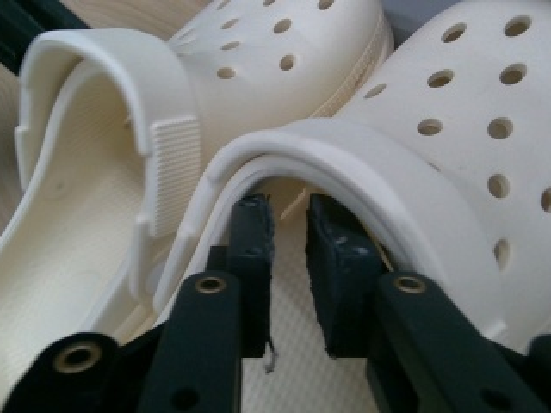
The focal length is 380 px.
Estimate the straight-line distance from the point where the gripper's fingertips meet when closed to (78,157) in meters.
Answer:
0.113

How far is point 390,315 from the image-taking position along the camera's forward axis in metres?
0.068

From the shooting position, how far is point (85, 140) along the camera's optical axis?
0.165m

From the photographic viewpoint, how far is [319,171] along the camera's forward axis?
89 millimetres

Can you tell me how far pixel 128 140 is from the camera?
0.179 meters

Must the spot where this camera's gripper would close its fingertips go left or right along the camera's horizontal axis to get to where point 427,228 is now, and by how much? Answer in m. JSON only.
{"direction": "right", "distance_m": 0.029}

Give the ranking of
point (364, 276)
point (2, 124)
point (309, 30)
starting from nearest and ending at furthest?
point (364, 276), point (309, 30), point (2, 124)

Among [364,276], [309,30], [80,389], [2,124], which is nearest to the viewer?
[80,389]

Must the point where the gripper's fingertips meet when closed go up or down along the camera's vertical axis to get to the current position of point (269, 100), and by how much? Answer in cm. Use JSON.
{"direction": "up", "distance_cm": 4.8}

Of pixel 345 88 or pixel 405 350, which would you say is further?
pixel 345 88

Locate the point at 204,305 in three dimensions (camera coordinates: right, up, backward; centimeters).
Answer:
(-1.3, -1.8, -6.6)

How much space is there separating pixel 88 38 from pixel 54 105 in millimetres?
40

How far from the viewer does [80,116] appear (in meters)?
0.154

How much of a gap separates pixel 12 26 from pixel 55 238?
0.092 meters

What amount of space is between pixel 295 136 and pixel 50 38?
3.96 inches

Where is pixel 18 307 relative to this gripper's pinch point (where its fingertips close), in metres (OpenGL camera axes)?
(-0.122, -0.040, -0.053)

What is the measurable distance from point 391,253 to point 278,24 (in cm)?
12.2

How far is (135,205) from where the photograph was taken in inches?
7.28

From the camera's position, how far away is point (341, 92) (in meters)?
0.164

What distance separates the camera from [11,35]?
0.139 meters

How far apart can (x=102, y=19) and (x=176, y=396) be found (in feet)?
1.145

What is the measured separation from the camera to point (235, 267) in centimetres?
7.8

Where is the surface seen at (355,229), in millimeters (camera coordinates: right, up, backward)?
(18, -5, -87)

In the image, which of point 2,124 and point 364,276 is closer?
point 364,276

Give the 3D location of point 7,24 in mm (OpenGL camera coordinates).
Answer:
(-102, 69, -136)

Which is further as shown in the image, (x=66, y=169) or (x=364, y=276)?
(x=66, y=169)

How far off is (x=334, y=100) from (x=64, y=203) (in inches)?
5.26
